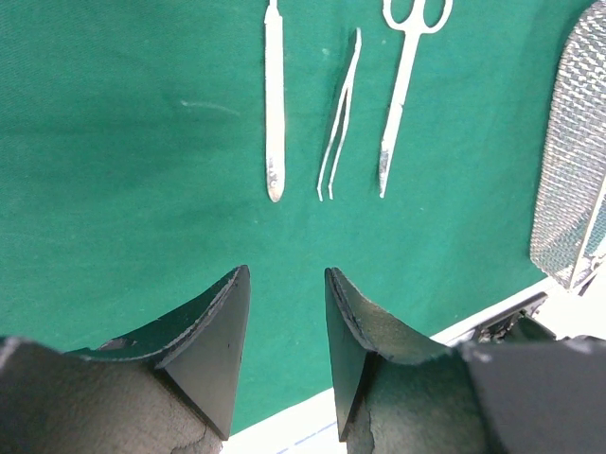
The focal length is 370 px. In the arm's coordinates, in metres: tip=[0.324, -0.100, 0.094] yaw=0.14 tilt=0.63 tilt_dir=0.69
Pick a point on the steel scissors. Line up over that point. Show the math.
Steel scissors: at (413, 27)
Where the gripper would land: (217, 195)
Offset right in the picture ≈ 0.130 m
Offset up in the picture ≈ 0.078 m
Picture right, in the arm's axes = (cos(yaw), sin(yaw)) = (cos(0.14), sin(0.14)) = (0.990, 0.140)
Picture up, in the arm's axes = (-sin(yaw), cos(yaw)) = (-0.140, 0.990)
Move = offset right · picture right + offset up · picture up = 0.130 · (0.990, 0.140) + 0.078 · (-0.140, 0.990) = (0.118, 0.095) m
Target = tip + move = (0.324, -0.100) + (0.118, 0.095) = (0.442, -0.005) m
Distance to move = √(0.118² + 0.095²) = 0.151 m
Already lined up (within 0.02 m)? 0.151 ≥ 0.02, so no
